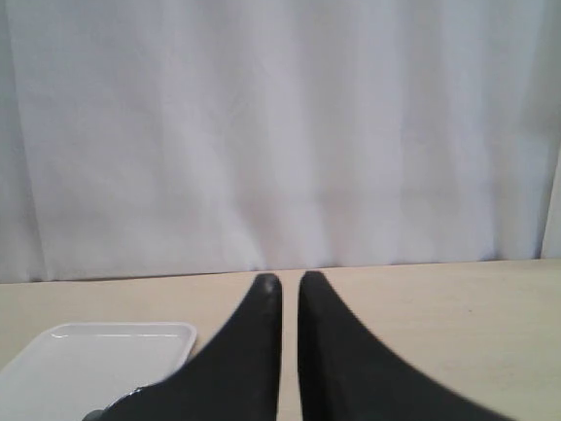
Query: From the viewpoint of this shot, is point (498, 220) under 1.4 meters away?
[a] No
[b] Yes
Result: b
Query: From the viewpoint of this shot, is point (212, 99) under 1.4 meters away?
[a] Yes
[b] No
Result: a
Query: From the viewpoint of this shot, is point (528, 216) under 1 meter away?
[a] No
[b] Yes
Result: b
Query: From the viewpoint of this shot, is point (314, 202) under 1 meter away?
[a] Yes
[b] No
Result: a
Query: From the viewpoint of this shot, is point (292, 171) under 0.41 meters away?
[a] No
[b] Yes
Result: a
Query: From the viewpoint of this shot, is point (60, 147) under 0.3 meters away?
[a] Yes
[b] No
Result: b
